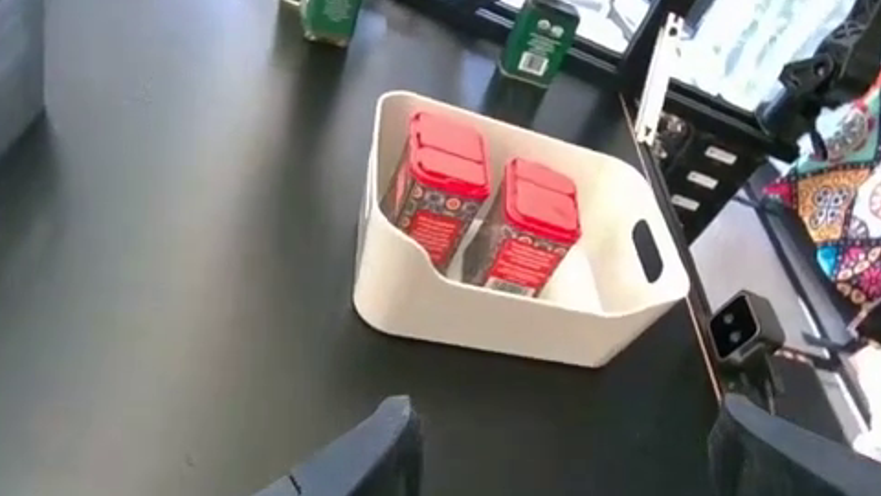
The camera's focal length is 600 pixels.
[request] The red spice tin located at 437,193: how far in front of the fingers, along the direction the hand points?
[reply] approximately 24.8cm
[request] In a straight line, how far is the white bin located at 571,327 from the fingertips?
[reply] approximately 26.2cm
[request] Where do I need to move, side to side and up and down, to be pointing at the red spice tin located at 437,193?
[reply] left: 5.2cm / up: 1.0cm
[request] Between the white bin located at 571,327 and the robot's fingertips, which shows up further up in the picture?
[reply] the white bin located at 571,327
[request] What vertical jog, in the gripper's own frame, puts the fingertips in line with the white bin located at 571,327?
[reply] down: 7.2cm
